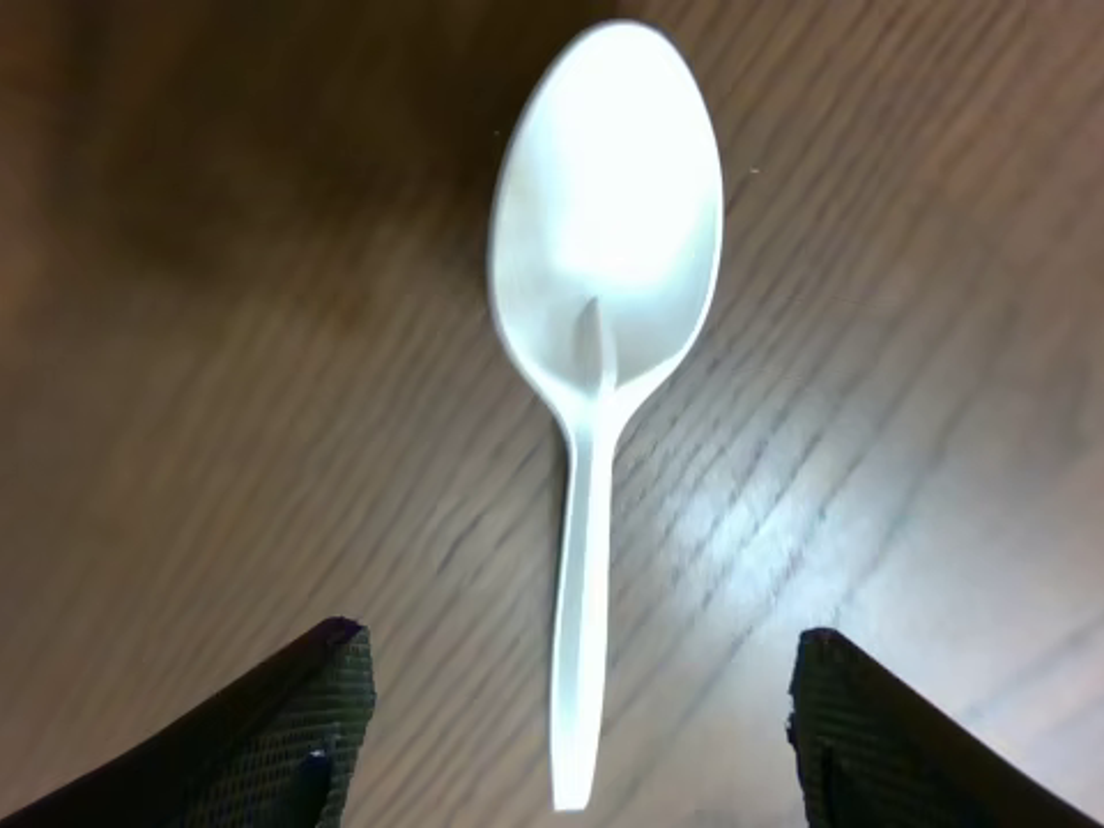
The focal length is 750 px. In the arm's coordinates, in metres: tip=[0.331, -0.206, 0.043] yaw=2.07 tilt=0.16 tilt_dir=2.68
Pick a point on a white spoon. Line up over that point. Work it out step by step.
White spoon: at (608, 208)
Going straight down, the gripper lands at: (543, 501)
Error right in the picture ~ 0.011 m
Error up in the picture ~ 0.056 m
Picture right, in the arm's axes = (cos(yaw), sin(yaw)) = (cos(2.07), sin(2.07)) = (-0.479, 0.878)
Picture up, in the arm's axes = (-sin(yaw), cos(yaw)) = (-0.878, -0.479)
Move = error right * picture right + error up * picture up = 0.011 * (-0.479, 0.878) + 0.056 * (-0.878, -0.479) = (-0.054, -0.017) m
Target = tip + move = (0.331, -0.206) + (-0.054, -0.017) = (0.277, -0.223) m
Length of the move = sqrt((-0.054)**2 + (-0.017)**2) = 0.057 m
Lined up before moving (within 0.02 m)? 0.057 >= 0.02, so no
